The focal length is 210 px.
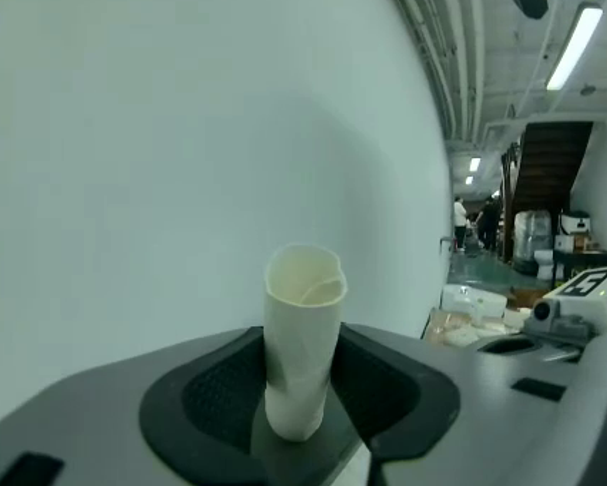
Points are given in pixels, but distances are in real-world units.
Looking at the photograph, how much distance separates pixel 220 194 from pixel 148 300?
69mm

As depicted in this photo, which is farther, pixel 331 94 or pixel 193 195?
pixel 331 94

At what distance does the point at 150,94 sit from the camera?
77 millimetres

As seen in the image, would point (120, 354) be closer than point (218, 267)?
Yes

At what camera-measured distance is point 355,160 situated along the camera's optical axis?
0.252 metres

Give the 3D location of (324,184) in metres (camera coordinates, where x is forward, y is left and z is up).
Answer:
(0.204, -0.020, 0.057)

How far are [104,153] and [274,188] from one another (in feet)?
0.351

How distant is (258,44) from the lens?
122 millimetres

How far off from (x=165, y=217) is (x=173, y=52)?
0.302 ft

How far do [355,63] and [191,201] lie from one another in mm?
309

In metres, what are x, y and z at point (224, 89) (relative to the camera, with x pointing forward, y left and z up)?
(0.108, 0.048, 0.095)

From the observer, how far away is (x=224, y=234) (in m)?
0.122

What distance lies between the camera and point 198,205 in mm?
107

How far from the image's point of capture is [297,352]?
84 millimetres

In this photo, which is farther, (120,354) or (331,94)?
(331,94)

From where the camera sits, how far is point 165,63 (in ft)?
0.256

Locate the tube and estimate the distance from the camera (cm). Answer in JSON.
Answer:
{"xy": [301, 334], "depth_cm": 8.0}

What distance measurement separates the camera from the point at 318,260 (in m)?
0.092
